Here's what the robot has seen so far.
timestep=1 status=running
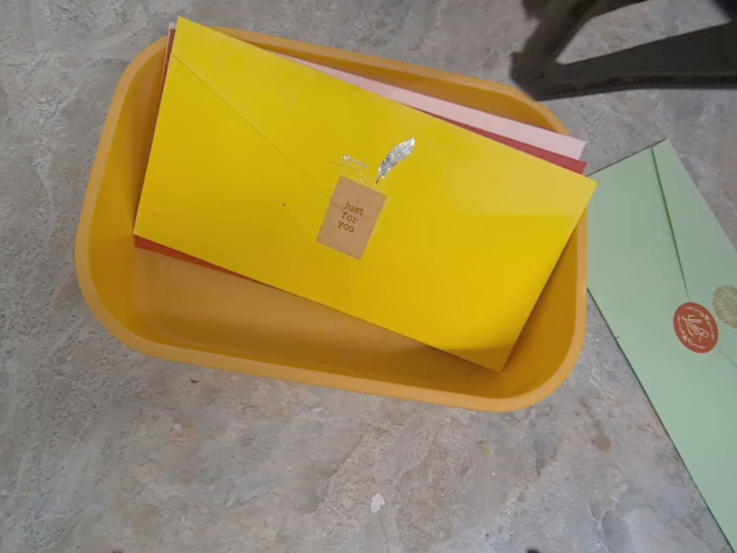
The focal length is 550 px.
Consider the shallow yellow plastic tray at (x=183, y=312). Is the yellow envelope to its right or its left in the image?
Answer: right
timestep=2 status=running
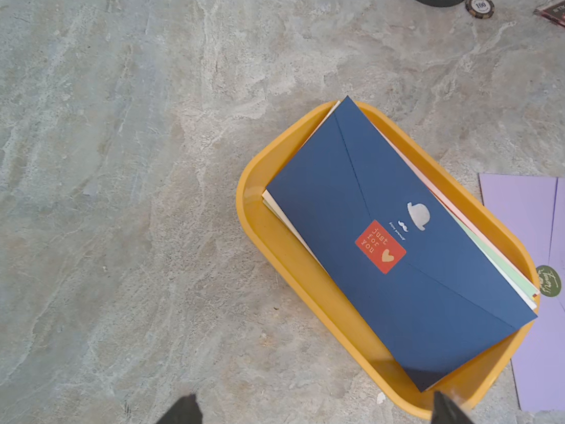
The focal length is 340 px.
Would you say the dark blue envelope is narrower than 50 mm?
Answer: no
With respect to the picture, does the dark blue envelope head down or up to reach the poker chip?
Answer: up
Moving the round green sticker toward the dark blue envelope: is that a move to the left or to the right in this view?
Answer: left
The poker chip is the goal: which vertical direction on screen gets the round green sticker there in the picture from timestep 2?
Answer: up
